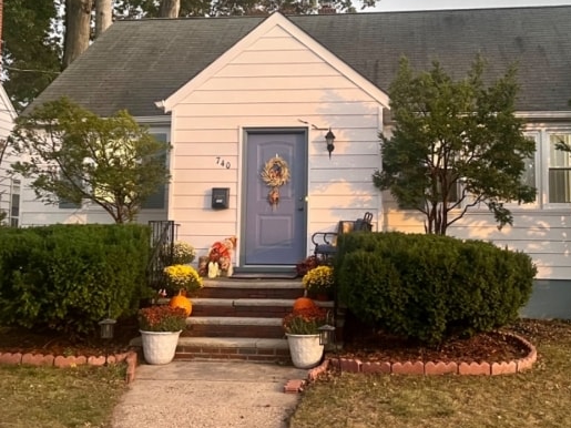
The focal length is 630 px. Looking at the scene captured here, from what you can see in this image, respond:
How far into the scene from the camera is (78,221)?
11.2m

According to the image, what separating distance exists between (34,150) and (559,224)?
8463 mm

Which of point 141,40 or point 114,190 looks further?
point 141,40

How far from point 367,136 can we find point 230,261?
9.38 feet

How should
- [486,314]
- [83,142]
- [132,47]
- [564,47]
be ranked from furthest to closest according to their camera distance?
[132,47], [564,47], [83,142], [486,314]

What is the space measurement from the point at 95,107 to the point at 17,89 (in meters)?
16.4

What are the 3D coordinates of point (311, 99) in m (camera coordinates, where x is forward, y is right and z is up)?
(9.93, 0.41, 1.83)

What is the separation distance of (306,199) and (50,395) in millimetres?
5046

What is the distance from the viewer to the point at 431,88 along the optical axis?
876cm

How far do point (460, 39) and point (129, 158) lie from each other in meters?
6.68

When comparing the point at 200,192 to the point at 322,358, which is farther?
the point at 200,192

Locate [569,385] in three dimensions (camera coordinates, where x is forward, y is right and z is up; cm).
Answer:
(605, 275, -165)

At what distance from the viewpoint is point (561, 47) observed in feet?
36.7

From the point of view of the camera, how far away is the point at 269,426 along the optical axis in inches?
203

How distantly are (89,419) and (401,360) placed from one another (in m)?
3.10

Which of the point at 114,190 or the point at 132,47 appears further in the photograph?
the point at 132,47

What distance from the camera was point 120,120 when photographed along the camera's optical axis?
9.52m

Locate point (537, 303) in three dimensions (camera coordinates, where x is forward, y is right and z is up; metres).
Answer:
(9.90, 4.00, -1.42)

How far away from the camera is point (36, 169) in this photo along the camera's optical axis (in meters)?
10.1

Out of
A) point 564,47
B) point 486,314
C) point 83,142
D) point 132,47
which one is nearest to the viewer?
point 486,314

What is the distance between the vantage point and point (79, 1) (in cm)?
2124

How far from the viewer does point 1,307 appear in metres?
6.97

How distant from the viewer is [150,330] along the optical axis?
23.3 ft
